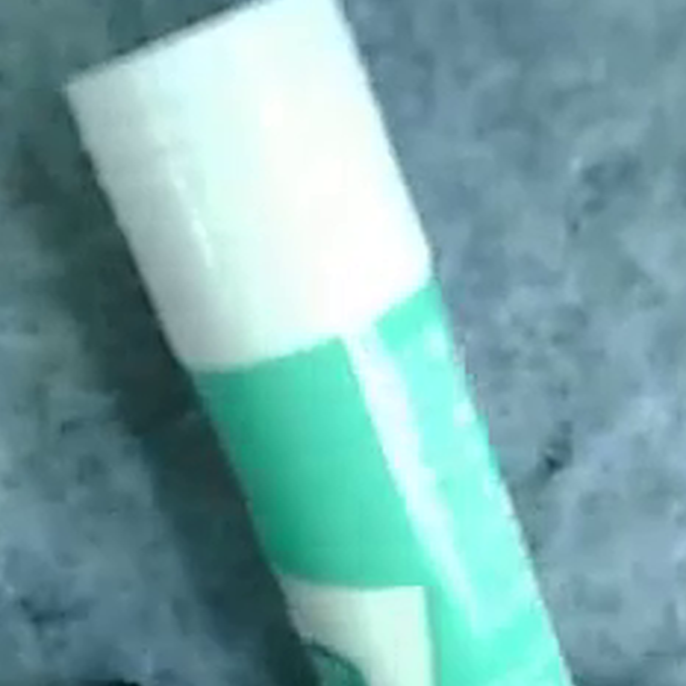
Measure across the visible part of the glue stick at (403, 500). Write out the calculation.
Real span ≈ 1.9 cm
Opposite edges: (267, 557), (496, 463)
Apparent span = √((496 - 267)² + (557 - 463)²) = 248 px
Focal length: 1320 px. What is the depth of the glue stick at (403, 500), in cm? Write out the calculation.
Depth = focal length × real span / apparent span = 1320 × 1.9 / 248 = 10.1 cm
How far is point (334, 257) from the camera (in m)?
0.09
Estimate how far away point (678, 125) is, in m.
0.10
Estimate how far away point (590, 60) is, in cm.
10.1
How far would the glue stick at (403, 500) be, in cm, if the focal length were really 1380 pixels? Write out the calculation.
Depth = focal length × real span / apparent span = 1380 × 1.9 / 248 = 10.6 cm
